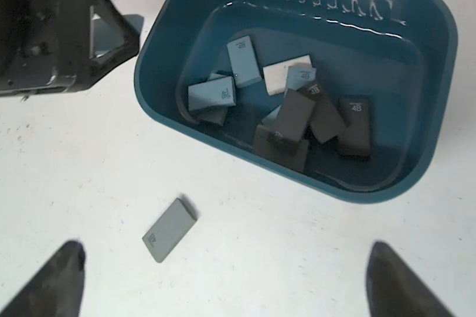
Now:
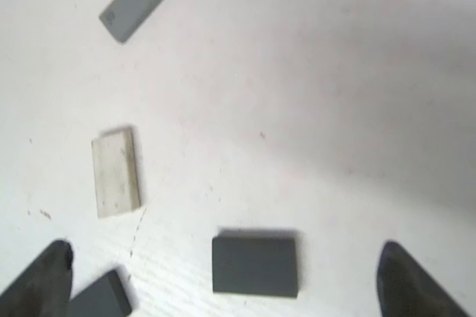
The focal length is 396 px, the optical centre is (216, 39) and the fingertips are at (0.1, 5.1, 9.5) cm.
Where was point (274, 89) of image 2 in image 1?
[283, 316]
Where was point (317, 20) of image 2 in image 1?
[314, 255]
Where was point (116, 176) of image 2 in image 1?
out of view
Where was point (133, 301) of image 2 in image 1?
out of view
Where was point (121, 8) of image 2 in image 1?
[160, 232]
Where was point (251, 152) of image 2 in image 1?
out of view
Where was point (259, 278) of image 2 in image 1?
out of view
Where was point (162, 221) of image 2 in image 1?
out of view
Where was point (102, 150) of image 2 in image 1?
out of view
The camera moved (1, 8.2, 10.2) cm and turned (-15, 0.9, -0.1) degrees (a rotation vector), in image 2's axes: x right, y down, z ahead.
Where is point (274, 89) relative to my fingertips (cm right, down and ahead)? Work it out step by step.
In image 1: (283, 316)
Lens distortion: small, but non-square pixels can throw off triangulation
Estimated depth ≈ 23.3 cm
Right of the camera ≈ 3.4 cm
Down from the camera ≈ 2.7 cm
Offset = (right, down, depth) - fingertips = (3.4, 2.7, 23.3) - (0.1, 5.1, 9.5) = (3.3, -2.4, 13.8) cm
If I closed now, would that point be between the fingertips? no
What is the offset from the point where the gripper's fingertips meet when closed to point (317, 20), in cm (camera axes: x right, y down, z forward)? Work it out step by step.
In image 1: (314, 255)
Lens distortion: small, but non-square pixels can throw off triangulation
Estimated depth ≈ 23.4 cm
Right of the camera = (x - centre x) × depth / focal length = (317 - 216) × 23.4 / 396 = 6.0 cm
Down from the camera = (y - centre y) × depth / focal length = (20 - 39) × 23.4 / 396 = -1.1 cm
Offset = (right, down, depth) - fingertips = (6.0, -1.1, 23.4) - (0.1, 5.1, 9.5) = (5.9, -6.2, 13.9) cm
If I closed now, would that point be between the fingertips? no
